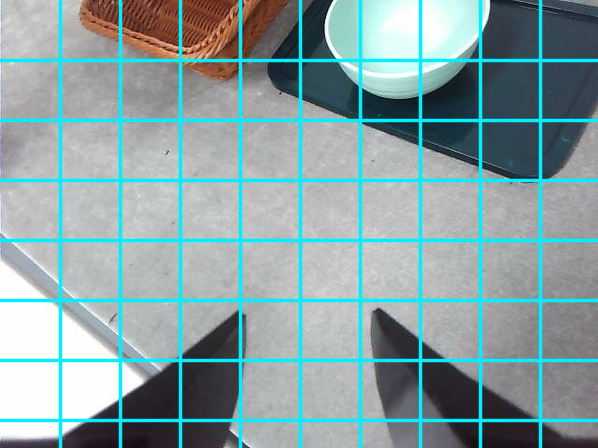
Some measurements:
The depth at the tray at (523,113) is 320mm.
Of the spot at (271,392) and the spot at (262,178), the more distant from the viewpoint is the spot at (262,178).
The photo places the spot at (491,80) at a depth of 340mm.
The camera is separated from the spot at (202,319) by 329mm.
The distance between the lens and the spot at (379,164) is 341mm.
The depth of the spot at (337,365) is 289mm.
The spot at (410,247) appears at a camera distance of 307mm.
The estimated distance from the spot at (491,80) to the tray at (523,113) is 40mm.
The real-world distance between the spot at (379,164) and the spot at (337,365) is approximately 159mm.
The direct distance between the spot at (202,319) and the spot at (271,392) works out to 79mm.
